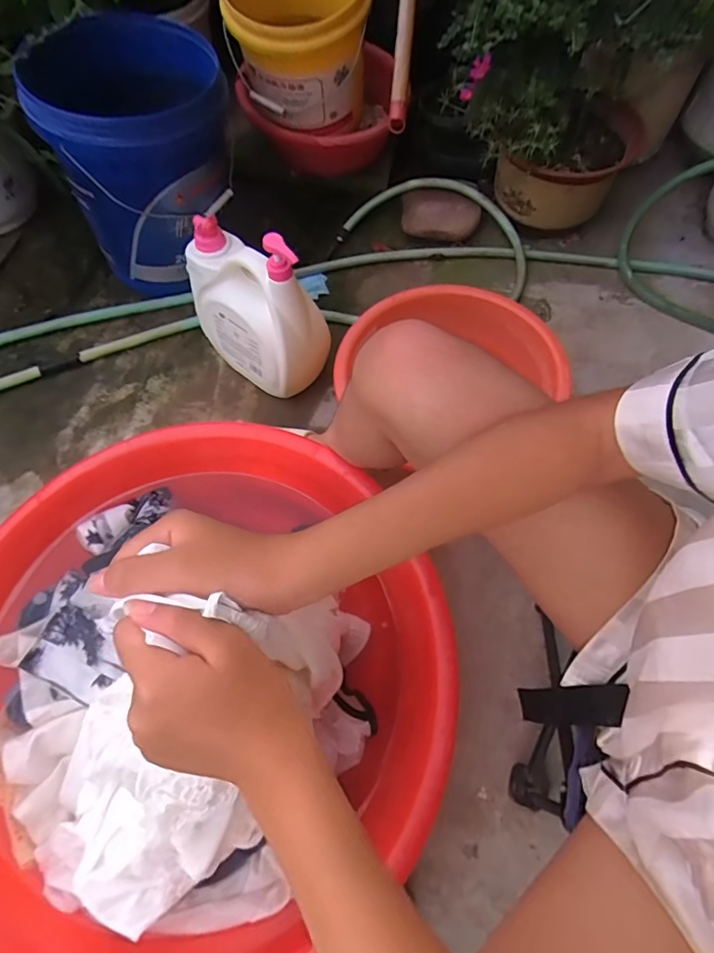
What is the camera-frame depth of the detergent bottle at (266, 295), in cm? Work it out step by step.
Edge pixels: (209, 215), (292, 398)
Real size across the line of sight ~ 33.1 cm
Size in pixels = sqrt((292 - 209)**2 + (398 - 215)**2) = 201 px
Focal length ~ 500 px
Depth = focal length * real size / size in pixels = 500 * 33.1 / 201 = 82.3 cm
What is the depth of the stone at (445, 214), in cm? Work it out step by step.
Edge pixels: (401, 217), (481, 217)
Real size across the line of sight ~ 17.5 cm
Size in pixels = 481 - 401 = 80 px
Depth = focal length * real size / size in pixels = 500 * 17.5 / 80 = 109.4 cm
